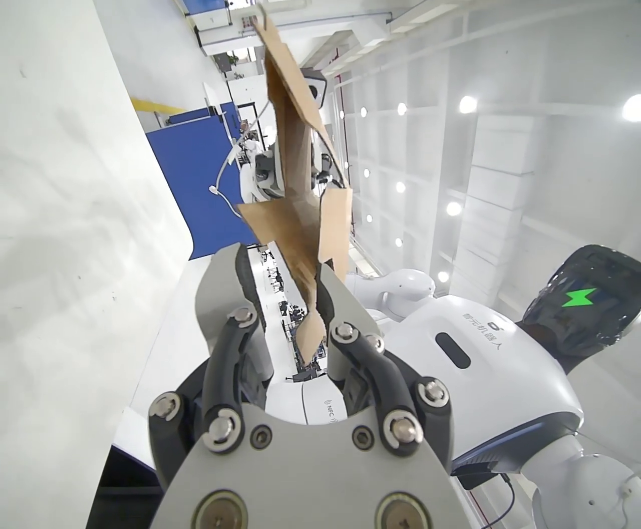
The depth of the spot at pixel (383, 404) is 7 centimetres.
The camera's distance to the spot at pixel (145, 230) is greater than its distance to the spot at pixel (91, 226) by 13 centimetres.
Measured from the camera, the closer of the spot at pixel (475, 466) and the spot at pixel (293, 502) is the spot at pixel (293, 502).
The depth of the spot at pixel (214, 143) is 101 centimetres.
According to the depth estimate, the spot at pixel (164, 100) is 249 centimetres from the camera.
